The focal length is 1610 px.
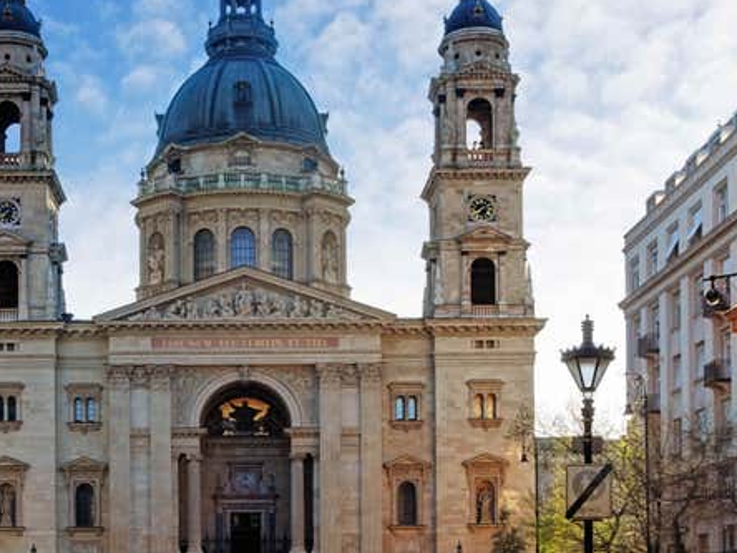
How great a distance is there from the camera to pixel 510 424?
7879cm

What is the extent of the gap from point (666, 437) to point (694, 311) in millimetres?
5783

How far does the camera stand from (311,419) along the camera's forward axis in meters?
78.9

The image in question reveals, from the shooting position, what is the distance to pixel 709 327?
64.5 m

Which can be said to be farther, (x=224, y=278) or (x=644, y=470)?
(x=224, y=278)

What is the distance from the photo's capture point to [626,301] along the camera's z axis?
78.5 m

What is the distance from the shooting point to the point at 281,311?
258 feet

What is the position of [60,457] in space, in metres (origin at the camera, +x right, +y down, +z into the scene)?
(-14.97, 8.80, 77.57)

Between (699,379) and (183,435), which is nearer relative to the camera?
(699,379)

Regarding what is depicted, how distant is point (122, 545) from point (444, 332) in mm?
18772

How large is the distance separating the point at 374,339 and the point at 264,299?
224 inches

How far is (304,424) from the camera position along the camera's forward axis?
78737mm

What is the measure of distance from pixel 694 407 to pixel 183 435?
25315 millimetres

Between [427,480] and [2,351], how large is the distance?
2165cm

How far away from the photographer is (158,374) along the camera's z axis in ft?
256

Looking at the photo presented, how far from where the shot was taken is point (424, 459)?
3109 inches

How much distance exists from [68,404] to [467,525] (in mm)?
20260

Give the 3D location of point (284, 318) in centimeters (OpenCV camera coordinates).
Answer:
(-407, 202, 7838)

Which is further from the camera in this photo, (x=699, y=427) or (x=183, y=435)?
(x=183, y=435)

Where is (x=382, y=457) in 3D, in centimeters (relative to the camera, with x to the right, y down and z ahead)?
(69, 881, 7858)

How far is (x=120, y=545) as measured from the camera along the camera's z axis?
7654cm
